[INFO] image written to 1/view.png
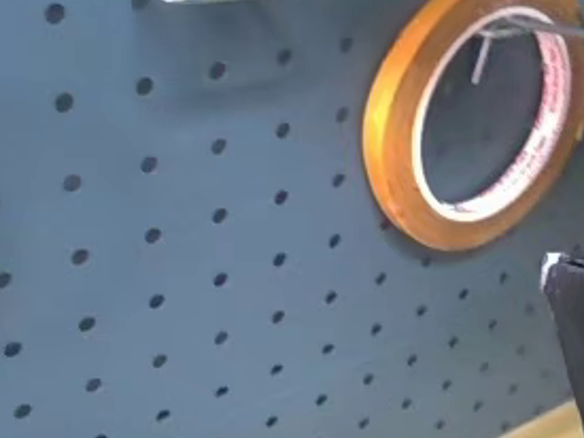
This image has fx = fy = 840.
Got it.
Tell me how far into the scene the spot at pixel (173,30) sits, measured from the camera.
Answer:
Roughly 0.225 metres.
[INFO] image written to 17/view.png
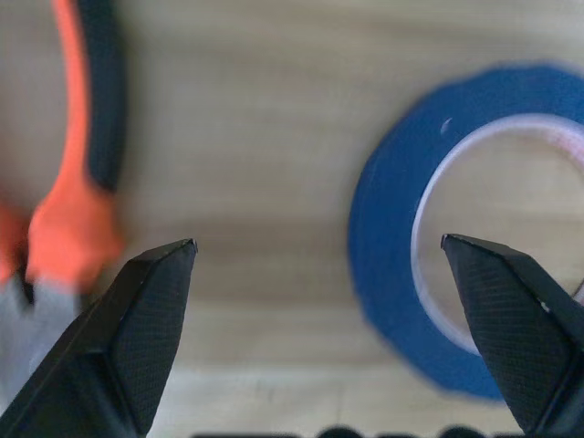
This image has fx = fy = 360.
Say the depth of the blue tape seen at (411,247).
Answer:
Roughly 0.119 metres.
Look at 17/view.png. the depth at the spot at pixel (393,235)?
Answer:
Roughly 0.117 metres.
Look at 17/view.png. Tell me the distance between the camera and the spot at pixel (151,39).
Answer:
Roughly 0.099 metres.
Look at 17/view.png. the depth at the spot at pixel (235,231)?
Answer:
Roughly 0.110 metres.
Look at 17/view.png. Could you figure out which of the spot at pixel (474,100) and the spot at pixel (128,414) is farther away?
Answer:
The spot at pixel (474,100).
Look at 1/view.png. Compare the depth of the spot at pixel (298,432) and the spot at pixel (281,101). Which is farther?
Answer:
The spot at pixel (298,432).
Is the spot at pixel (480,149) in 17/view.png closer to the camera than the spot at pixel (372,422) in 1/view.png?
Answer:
Yes.
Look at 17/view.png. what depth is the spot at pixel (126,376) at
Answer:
Roughly 0.063 metres.
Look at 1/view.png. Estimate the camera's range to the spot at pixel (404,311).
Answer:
Roughly 0.331 metres.
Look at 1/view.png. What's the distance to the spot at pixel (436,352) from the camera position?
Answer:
Roughly 0.355 metres.
